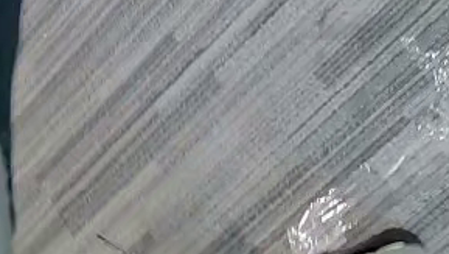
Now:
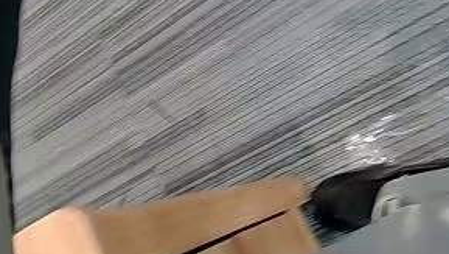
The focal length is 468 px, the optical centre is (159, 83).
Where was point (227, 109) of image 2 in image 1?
[172, 227]
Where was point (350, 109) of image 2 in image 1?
[283, 204]
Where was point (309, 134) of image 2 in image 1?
[253, 236]
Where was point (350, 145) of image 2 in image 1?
[290, 240]
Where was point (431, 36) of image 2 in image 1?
[333, 122]
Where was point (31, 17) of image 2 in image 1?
out of view
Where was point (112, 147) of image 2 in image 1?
out of view
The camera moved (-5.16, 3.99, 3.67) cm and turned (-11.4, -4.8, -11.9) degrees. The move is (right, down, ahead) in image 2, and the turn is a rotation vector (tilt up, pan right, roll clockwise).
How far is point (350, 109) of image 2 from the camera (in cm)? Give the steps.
Same point in image 1: (283, 204)
Lens distortion: small
Corrected for the turn = (283, 204) rotated by (11.4, 4.8, 11.9) degrees = (302, 137)
Parallax in x = 302 − 350 = -48 px
Pixels from centre = 302 − 159 = 143 px
Depth = (focal length × move right − pixels from centre × move ahead) ÷ parallax = (468 × (-5.16) − 143 × 3.67) ÷ (-48) = (-2414.88 − 524.81) ÷ (-48) = -2939.69 ÷ (-48) = 61.2 cm
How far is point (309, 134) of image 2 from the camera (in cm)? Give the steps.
Same point in image 1: (253, 236)
Lens distortion: small
Corrected for the turn = (253, 236) rotated by (11.4, 4.8, 11.9) degrees = (266, 160)
Parallax in x = 266 − 309 = -43 px
Pixels from centre = 266 − 159 = 107 px
Depth = (focal length × move right − pixels from centre × move ahead) ÷ parallax = (468 × (-5.16) − 107 × 3.67) ÷ (-43) = (-2414.88 − 392.69) ÷ (-43) = -2807.57 ÷ (-43) = 65.3 cm
